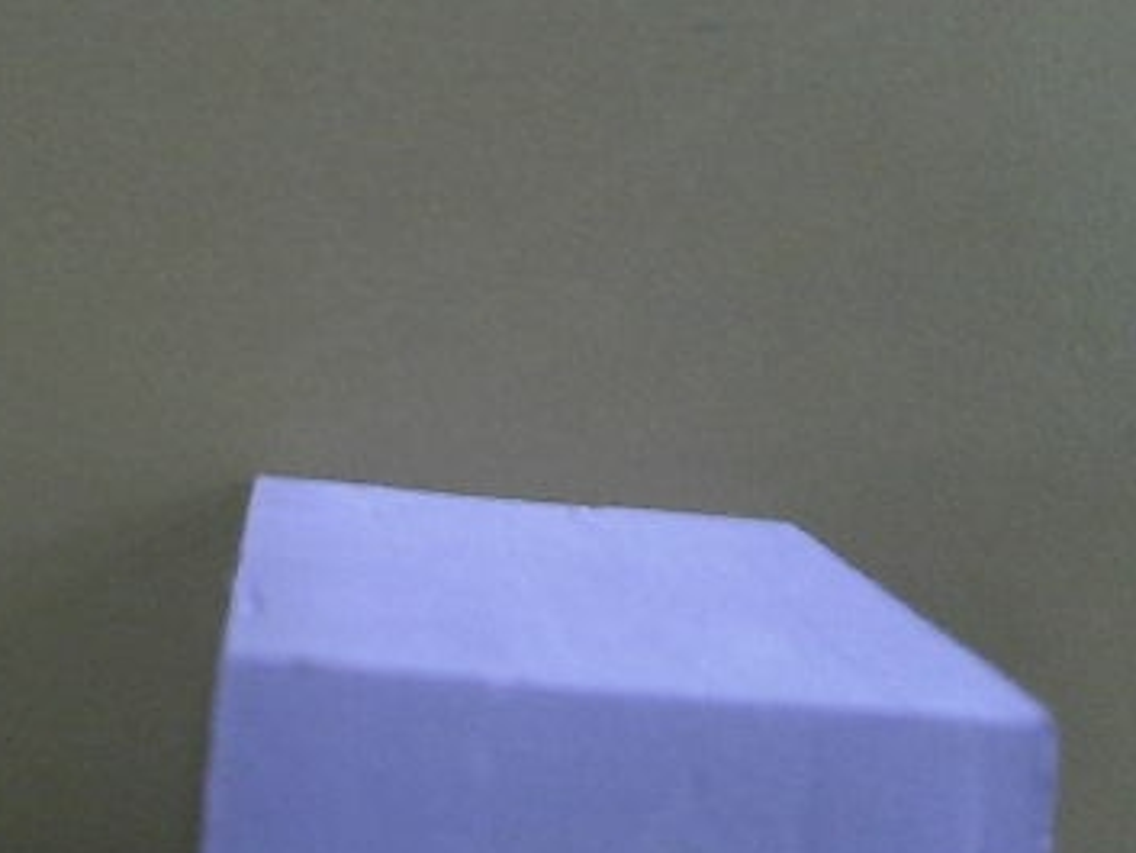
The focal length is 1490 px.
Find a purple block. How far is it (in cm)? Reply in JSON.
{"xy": [542, 751], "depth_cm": 10.3}
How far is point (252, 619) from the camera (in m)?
0.109
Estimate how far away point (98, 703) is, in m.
0.165
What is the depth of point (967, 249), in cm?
16.7
